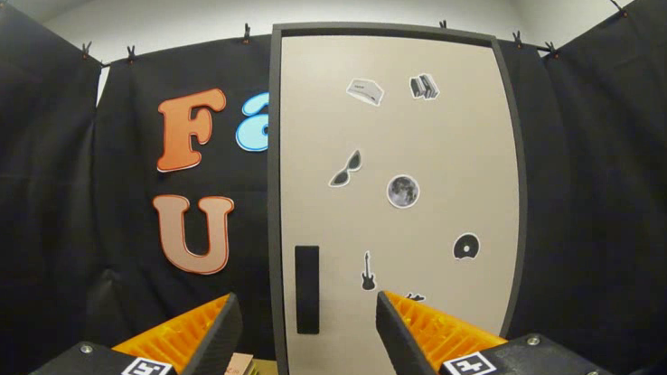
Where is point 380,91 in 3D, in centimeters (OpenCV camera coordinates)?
(6.6, -14.8, 37.9)

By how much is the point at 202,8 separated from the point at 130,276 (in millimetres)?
1932

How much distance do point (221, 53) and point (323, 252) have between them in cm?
106.0

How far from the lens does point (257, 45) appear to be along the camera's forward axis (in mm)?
1011

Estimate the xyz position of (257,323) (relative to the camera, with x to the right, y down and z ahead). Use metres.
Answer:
(-0.257, 0.550, 0.916)

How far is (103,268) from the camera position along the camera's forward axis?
2.837 feet

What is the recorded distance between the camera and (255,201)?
94.2cm

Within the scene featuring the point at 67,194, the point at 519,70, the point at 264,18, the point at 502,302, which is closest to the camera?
the point at 502,302

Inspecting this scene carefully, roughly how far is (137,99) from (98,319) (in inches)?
42.09

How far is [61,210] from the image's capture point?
75.8 centimetres

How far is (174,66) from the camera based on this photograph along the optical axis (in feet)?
3.37

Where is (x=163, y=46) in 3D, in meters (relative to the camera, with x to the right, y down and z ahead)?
(-1.099, -1.053, 1.489)

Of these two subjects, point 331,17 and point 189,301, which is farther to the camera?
point 331,17

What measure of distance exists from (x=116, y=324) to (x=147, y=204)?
0.60 meters

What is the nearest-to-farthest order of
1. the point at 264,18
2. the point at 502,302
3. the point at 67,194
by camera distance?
the point at 502,302 → the point at 67,194 → the point at 264,18

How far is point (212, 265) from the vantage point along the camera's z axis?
92.7 cm

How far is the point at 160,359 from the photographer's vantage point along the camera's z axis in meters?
0.08

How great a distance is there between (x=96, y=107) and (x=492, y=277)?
153.9 cm

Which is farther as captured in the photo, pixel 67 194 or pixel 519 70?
pixel 519 70

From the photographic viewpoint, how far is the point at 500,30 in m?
1.59

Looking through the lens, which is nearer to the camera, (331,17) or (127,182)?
(127,182)

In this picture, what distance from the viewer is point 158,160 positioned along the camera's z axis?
0.97 m

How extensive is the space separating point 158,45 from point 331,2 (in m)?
1.19
